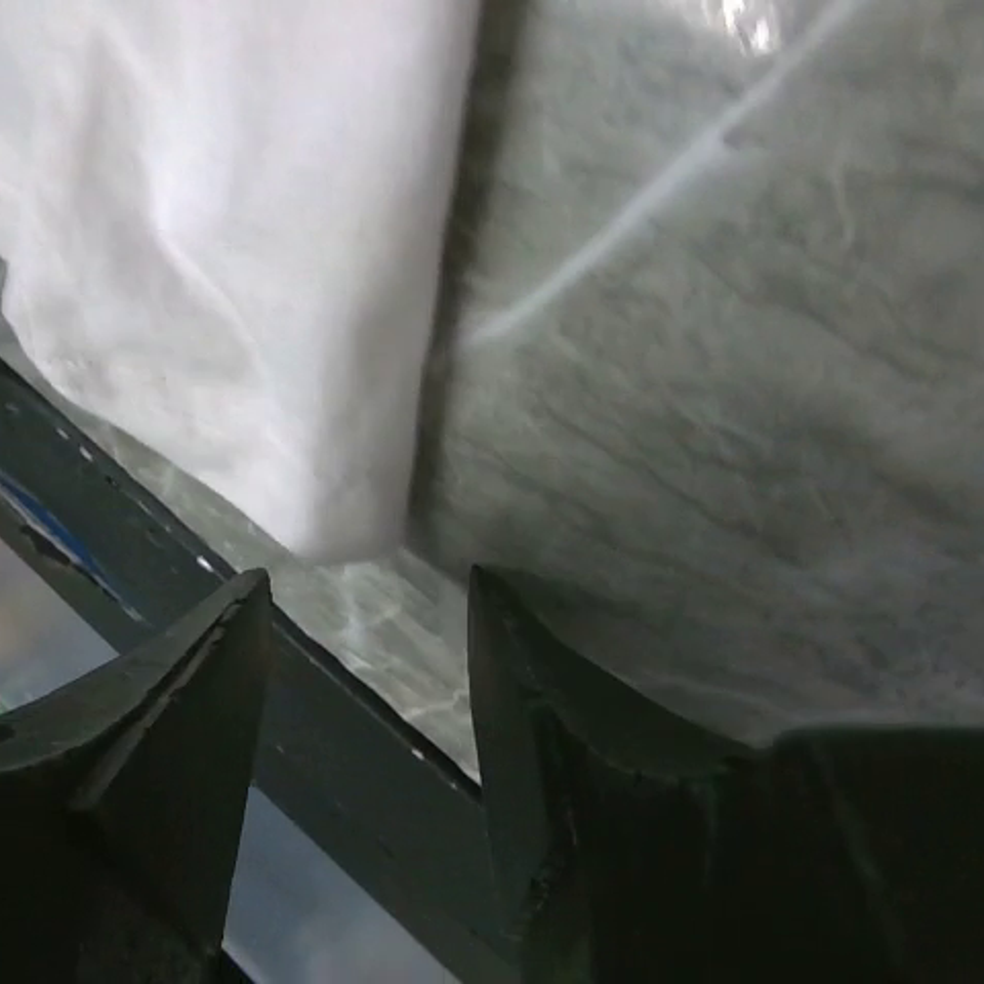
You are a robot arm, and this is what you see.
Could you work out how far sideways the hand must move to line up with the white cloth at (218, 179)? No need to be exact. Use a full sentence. Measured left/right from the fingertips, the white cloth at (218, 179) sits 20mm left.
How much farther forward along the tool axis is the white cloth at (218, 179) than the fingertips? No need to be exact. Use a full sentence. The approach-axis offset between the TCP and the white cloth at (218, 179) is 24mm.
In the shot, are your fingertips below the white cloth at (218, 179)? Yes.
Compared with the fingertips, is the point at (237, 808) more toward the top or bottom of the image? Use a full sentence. The point at (237, 808) is nearer the bottom of the image than the fingertips.
